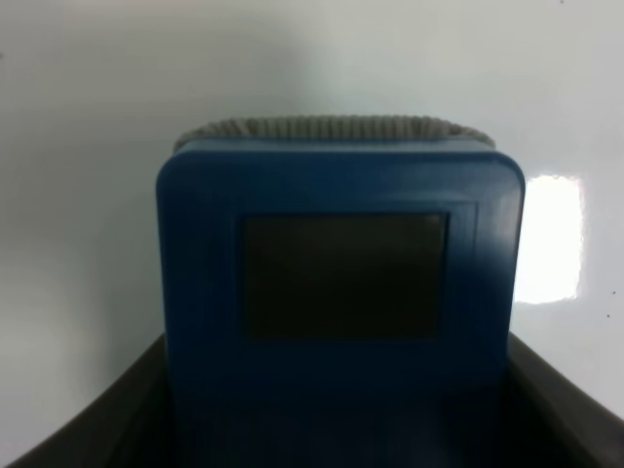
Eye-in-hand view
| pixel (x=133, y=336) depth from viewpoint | 15.9 cm |
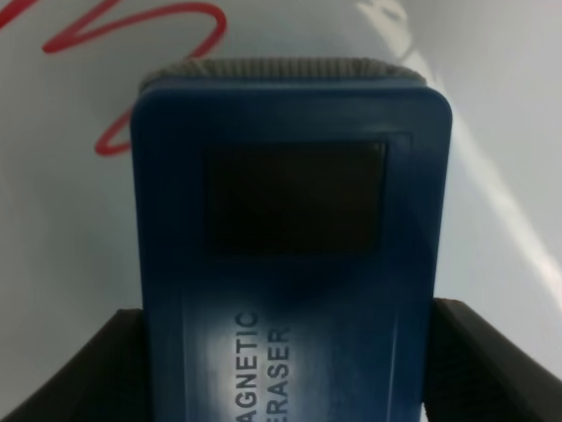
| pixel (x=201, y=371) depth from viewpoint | 10.8 cm |
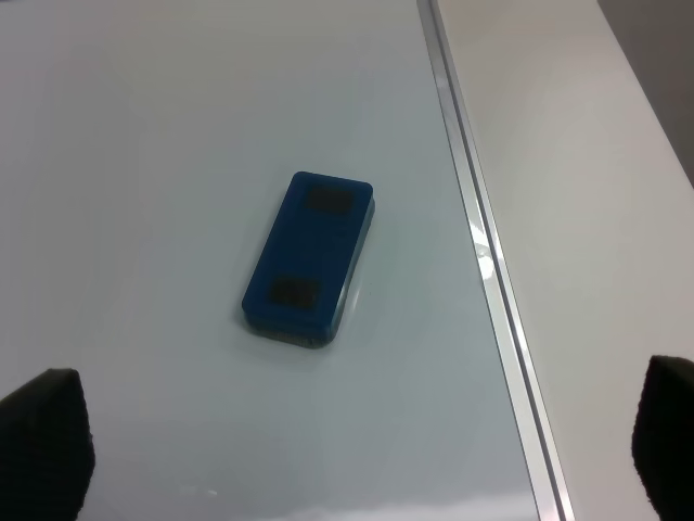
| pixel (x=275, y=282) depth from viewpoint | 39.0 cm |
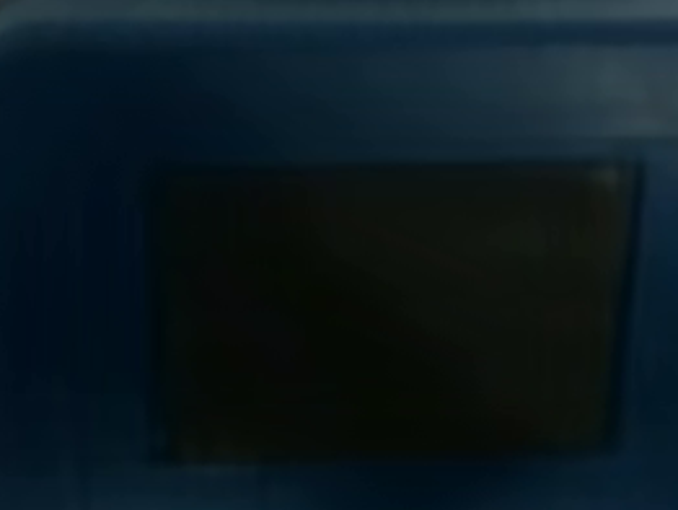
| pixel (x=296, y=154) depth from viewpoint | 9.8 cm |
